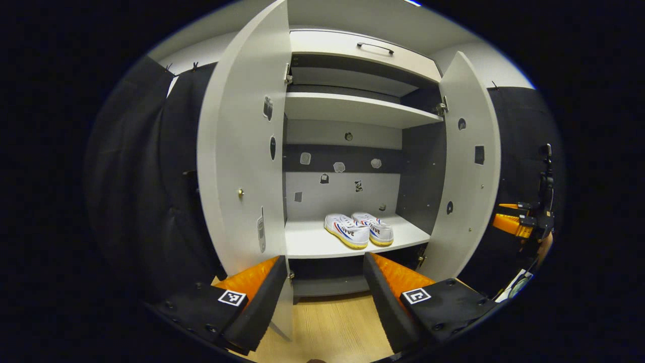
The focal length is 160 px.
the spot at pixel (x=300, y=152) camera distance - 56 centimeters
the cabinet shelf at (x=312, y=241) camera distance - 44 centimeters
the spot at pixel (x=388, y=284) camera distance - 9 centimeters
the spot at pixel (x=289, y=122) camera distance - 53 centimeters
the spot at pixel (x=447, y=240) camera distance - 33 centimeters
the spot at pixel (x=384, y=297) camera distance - 8 centimeters
